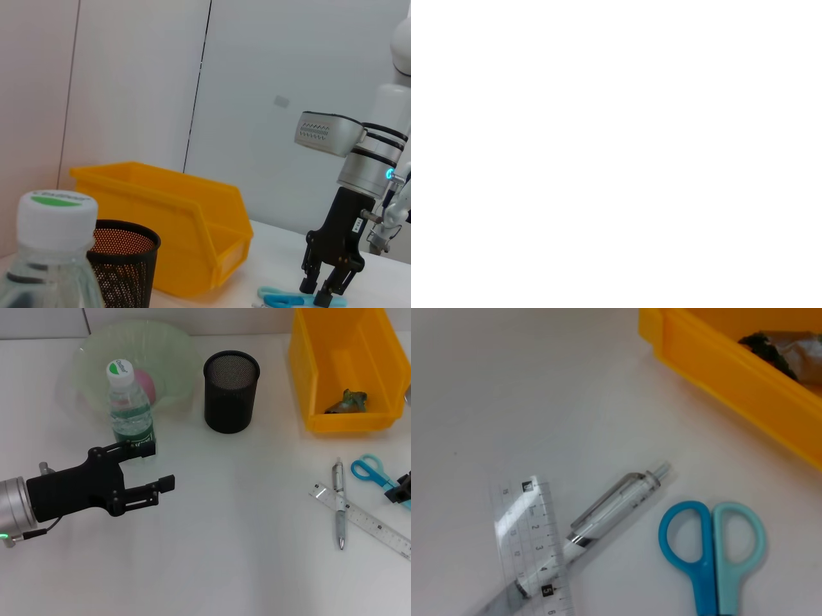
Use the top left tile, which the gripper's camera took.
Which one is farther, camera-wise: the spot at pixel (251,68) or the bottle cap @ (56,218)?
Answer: the spot at pixel (251,68)
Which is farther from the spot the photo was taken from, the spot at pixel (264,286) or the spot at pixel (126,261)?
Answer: the spot at pixel (264,286)
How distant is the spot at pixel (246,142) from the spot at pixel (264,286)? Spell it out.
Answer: forty-one centimetres
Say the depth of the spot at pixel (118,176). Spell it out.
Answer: fifty-eight centimetres
